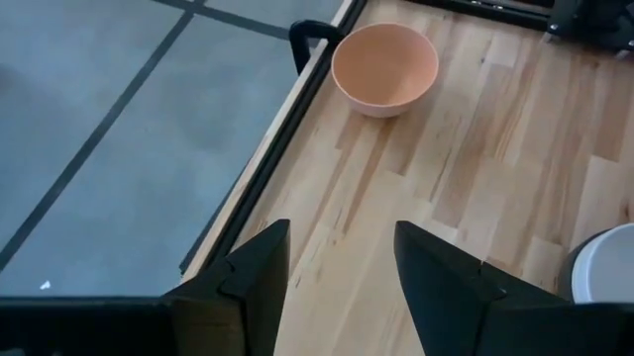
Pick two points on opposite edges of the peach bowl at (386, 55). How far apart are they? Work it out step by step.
Real span ~ 14.3 cm
Edge pixels: (350, 34), (416, 99)
Span in the image = sqrt((416 - 350)**2 + (99 - 34)**2) = 93 px
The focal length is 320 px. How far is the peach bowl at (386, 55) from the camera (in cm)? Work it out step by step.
Distance from the camera = focal length * real span / span in the image = 320 * 14.3 / 93 = 49.2 cm
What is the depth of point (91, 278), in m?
1.361
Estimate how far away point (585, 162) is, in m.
0.443
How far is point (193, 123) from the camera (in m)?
1.594
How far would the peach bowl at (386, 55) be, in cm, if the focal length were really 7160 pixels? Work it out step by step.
Distance from the camera = focal length * real span / span in the image = 7160 * 14.3 / 93 = 1100.9 cm
